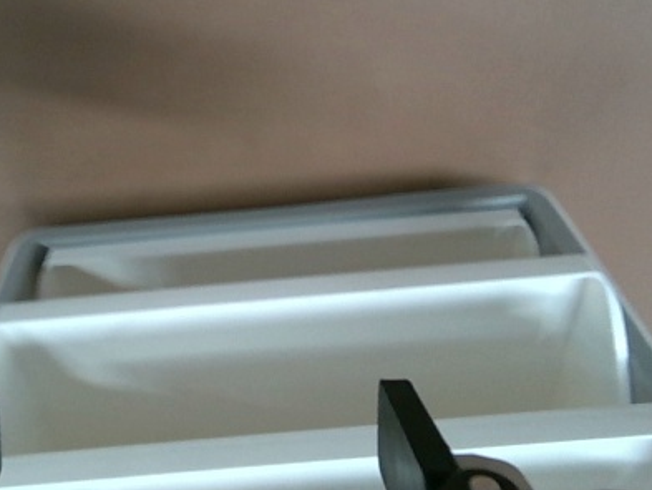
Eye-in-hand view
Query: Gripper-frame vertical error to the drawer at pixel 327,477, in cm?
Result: down by 4.9
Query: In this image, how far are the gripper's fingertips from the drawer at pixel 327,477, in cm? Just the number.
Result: 7.8
